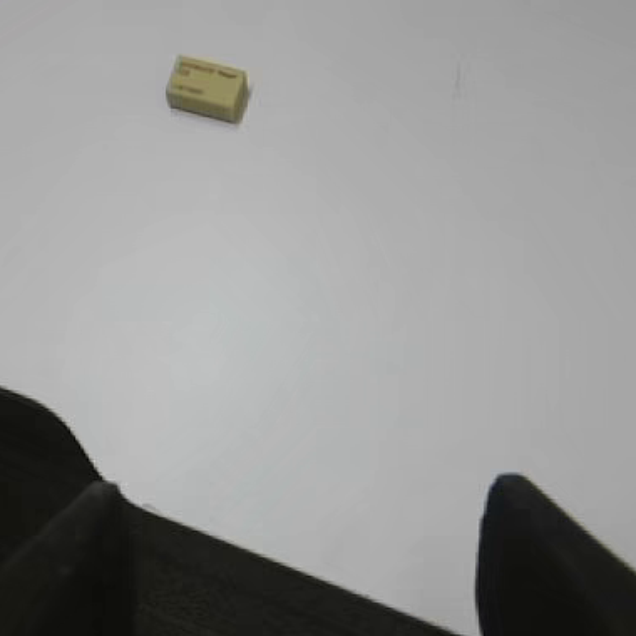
The forward distance from the fingertips along the approach axis to the eraser is 28.2 cm.
In this image, the eraser sits on the gripper's left.
The vertical component of the eraser's offset from the gripper axis, in the wrist image, is 3.7 cm up.
